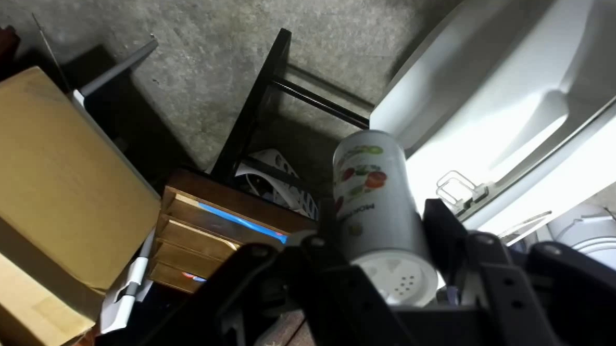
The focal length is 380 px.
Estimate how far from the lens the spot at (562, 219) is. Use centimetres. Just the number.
128.4

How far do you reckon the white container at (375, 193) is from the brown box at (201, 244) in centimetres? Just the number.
65.7

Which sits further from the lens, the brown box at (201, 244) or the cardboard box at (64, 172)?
cardboard box

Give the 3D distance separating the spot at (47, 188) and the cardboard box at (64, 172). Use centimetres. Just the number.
5.6

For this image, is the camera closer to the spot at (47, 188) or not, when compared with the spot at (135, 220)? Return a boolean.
true

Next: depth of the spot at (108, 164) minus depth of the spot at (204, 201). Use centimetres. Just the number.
33.3

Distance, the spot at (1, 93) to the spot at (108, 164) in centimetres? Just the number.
26.3

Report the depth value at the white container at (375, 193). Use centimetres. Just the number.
15.5

